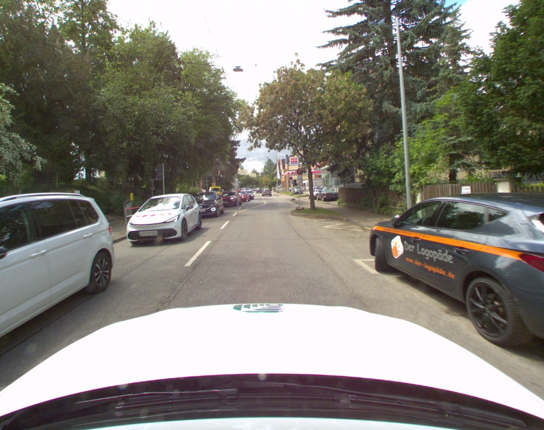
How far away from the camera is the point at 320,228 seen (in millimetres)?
11624

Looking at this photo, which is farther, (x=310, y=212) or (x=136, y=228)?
(x=310, y=212)

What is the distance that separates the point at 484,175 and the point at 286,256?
9388 millimetres

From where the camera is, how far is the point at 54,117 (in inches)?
643

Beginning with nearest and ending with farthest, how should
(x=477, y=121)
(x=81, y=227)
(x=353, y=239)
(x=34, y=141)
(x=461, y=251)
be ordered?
(x=461, y=251) → (x=81, y=227) → (x=477, y=121) → (x=353, y=239) → (x=34, y=141)

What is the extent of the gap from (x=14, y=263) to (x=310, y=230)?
8867mm

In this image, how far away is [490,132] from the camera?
23.8 feet

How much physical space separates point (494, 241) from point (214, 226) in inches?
426

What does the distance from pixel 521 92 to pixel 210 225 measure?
10.9 m

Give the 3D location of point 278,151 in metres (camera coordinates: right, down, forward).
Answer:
(0.40, -4.53, 21.66)

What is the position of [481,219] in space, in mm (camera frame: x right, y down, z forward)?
(2240, 33, 3456)

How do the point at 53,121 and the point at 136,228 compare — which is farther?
the point at 53,121

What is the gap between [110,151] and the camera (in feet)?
56.0

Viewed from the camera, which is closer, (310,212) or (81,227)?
(81,227)

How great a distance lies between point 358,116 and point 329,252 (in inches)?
445

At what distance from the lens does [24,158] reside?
14.1 metres

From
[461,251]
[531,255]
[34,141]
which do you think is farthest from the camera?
[34,141]

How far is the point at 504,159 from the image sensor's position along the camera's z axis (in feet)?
23.1

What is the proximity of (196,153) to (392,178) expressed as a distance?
21769mm

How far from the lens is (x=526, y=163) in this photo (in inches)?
271

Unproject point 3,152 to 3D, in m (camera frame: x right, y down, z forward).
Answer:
(-10.15, -2.29, 10.80)

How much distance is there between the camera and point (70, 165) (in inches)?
583

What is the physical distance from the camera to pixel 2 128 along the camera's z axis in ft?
40.5
